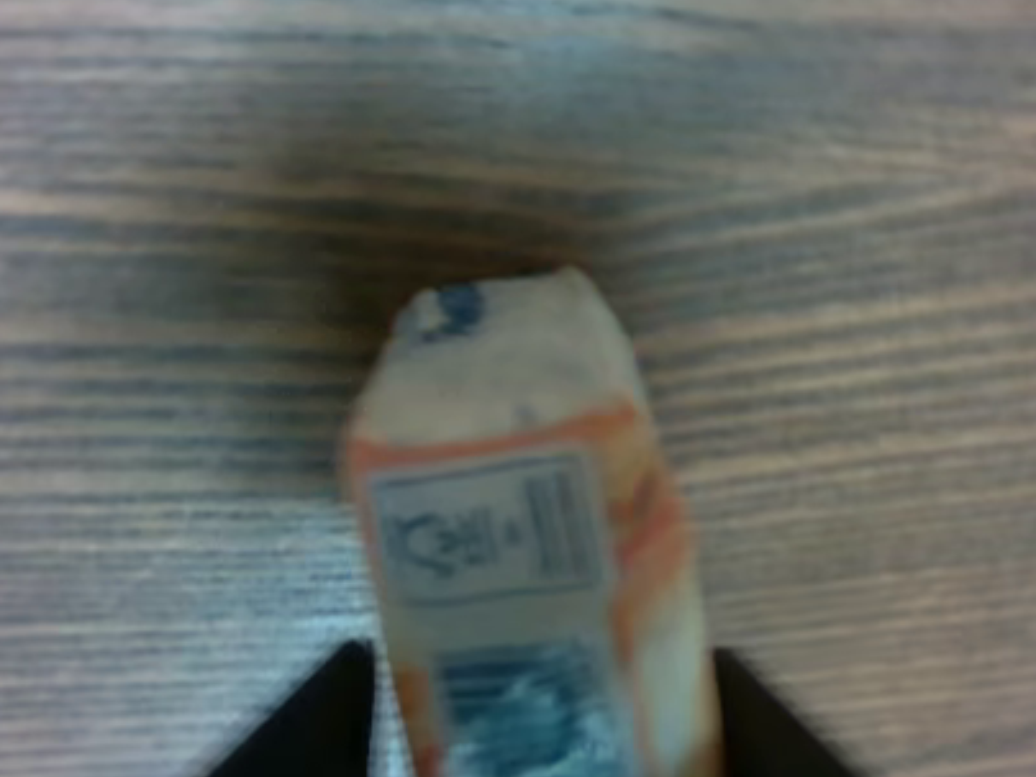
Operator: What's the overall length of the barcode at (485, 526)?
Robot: At its longest, the barcode at (485, 526) measures roughly 1.8cm.
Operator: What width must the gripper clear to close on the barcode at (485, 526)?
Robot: The barcode at (485, 526) measures 1.1cm across.
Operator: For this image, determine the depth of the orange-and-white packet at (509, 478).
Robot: The camera sees the orange-and-white packet at (509, 478) at a depth of 6.4cm.
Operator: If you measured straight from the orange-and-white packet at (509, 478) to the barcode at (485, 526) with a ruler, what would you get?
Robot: The distance of the orange-and-white packet at (509, 478) from the barcode at (485, 526) is about 0.4cm.
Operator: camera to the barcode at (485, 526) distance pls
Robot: In camera coordinates, the barcode at (485, 526) has a depth of 6.5cm.
